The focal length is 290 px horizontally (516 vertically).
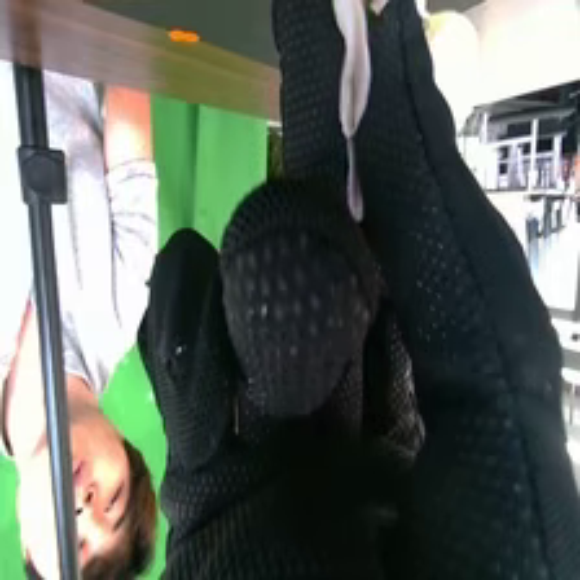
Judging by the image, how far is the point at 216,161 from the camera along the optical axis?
1.166 meters

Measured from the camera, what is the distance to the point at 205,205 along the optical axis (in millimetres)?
1166

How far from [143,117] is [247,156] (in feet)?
2.388

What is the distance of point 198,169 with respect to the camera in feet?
3.710

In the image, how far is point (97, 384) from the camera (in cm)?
54.7

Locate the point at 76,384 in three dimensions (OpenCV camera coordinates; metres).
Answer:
(-0.386, 0.097, 0.517)

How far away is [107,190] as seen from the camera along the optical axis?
0.506 metres

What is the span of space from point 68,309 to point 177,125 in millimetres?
711

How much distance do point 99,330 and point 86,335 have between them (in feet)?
0.066

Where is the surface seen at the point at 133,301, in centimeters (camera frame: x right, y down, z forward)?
(-29.9, 1.5, 54.5)

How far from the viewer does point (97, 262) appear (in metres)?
0.500

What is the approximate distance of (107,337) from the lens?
1.770 ft

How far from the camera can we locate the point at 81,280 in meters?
0.496

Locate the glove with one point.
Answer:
(299, 304)

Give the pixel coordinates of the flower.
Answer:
[353, 78]
